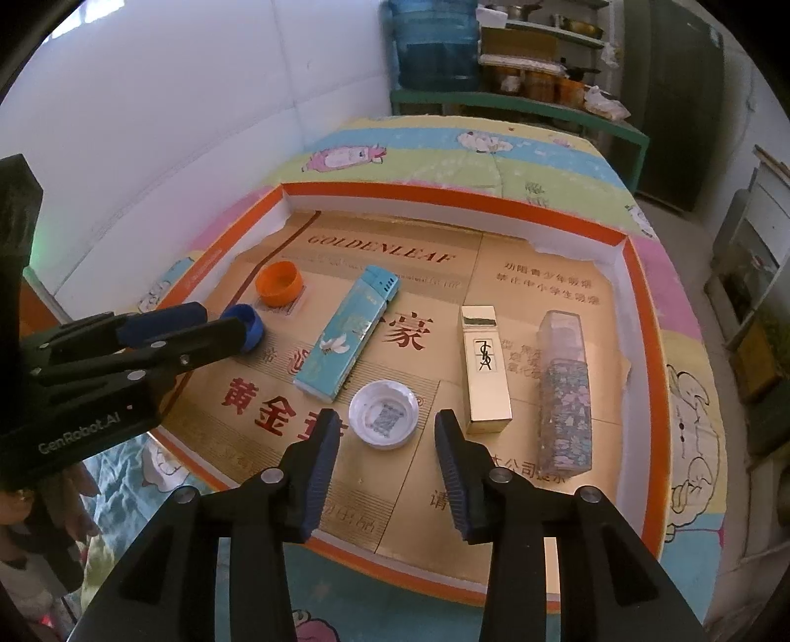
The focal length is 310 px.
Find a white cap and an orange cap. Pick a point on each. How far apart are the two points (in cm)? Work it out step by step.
White cap: pixel (382, 413), depth ≈ 13.6 cm
Orange cap: pixel (278, 284), depth ≈ 18.8 cm
Offset in the image plane ≈ 9.8 cm
Depth offset = 18.8 − 13.6 = 5.2 cm
Total distance = √(offset in the image plane² + depth offset²) = √(9.8² + 5.2²) = 11.1 cm
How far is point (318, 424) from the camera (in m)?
0.11
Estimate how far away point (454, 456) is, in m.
0.09
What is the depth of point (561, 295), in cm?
17.3
